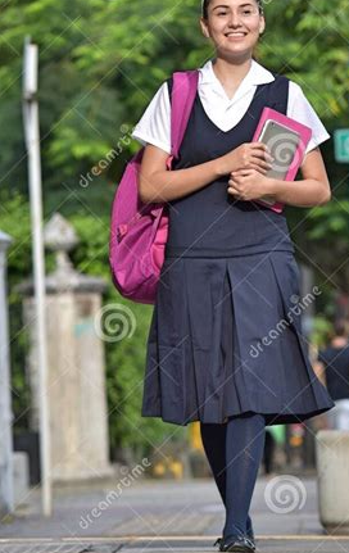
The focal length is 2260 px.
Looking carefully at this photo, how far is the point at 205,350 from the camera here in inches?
300

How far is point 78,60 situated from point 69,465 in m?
7.90

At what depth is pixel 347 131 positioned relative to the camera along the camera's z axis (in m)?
19.3

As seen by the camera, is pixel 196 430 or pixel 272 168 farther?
pixel 196 430

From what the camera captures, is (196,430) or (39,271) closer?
(39,271)

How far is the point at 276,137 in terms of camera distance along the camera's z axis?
25.0 feet

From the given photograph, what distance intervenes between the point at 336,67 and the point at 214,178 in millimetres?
15220

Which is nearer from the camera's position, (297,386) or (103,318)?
(297,386)

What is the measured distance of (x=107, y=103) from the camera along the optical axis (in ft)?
95.4

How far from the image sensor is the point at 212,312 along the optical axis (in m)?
7.63

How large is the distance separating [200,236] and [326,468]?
404 cm

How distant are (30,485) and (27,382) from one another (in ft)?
5.23

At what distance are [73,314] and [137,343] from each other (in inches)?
56.9

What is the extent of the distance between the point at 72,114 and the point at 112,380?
15.3 feet

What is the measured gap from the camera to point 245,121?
7.74 meters

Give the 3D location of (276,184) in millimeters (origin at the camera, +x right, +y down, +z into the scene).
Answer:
(339, -307, 7517)

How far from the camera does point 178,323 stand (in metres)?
7.69

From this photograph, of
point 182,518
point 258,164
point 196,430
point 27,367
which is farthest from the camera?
point 196,430

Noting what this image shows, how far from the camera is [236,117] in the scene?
7758mm

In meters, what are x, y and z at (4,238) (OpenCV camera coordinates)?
(-1.20, -0.27, 16.00)

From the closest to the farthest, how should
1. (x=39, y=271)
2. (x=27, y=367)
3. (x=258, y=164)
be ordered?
(x=258, y=164), (x=39, y=271), (x=27, y=367)

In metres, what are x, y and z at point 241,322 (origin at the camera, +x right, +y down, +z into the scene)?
(0.23, 0.15, 7.59)

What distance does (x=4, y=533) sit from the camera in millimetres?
11917
